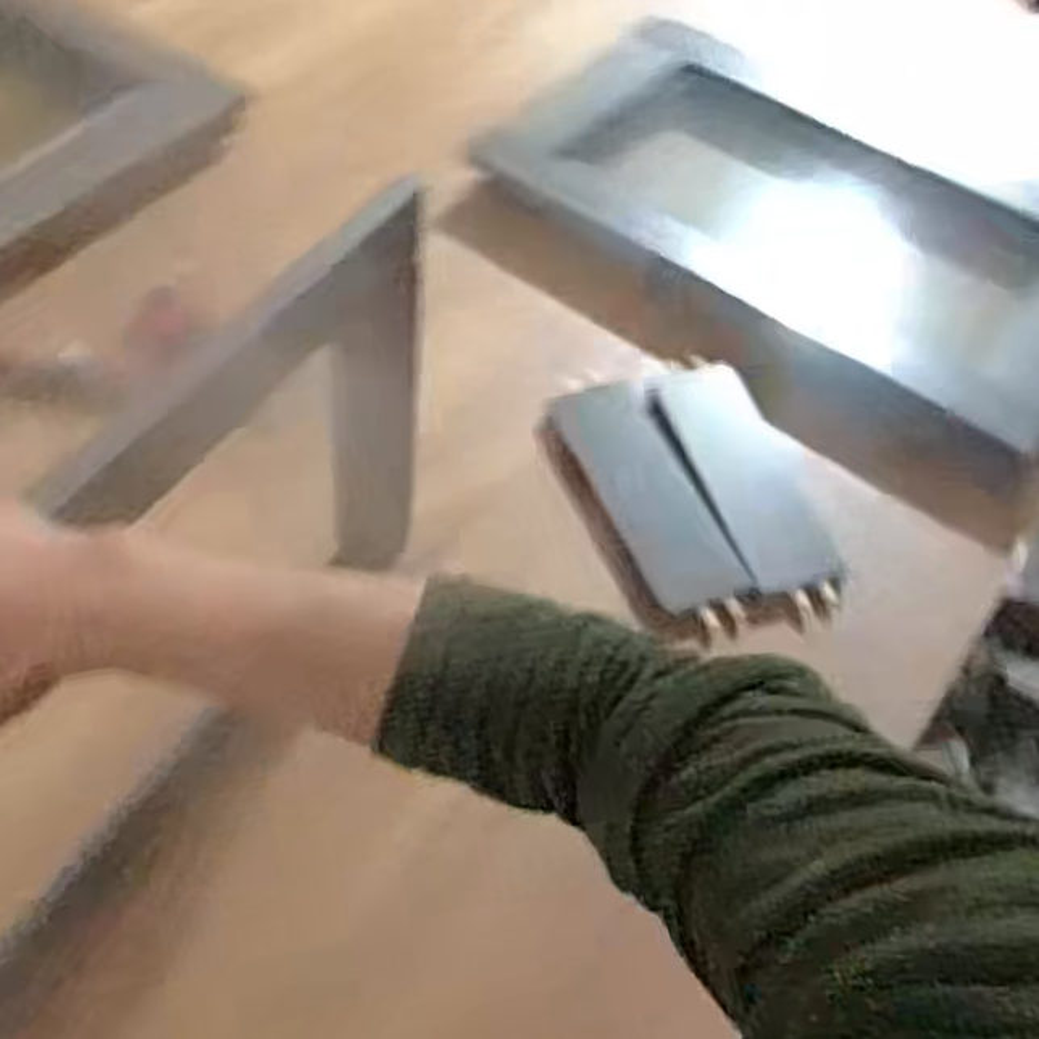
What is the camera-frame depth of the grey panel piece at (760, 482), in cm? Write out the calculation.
Edges: (694, 367), (803, 628)
Actual span across the line of sight: about 19.9 cm
Span in the image = sqrt((803 - 694)^2 + (628 - 367)^2) = 283 px
Focal length: about 1110 px
Distance = focal length * actual span / span in the image = 1110 * 19.9 / 283 = 78.1 cm
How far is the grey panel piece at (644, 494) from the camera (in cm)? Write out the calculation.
Edges: (570, 393), (706, 639)
Actual span across the line of sight: about 19.6 cm
Span in the image = sqrt((706 - 570)^2 + (639 - 393)^2) = 281 px
Distance = focal length * actual span / span in the image = 1110 * 19.6 / 281 = 77.4 cm
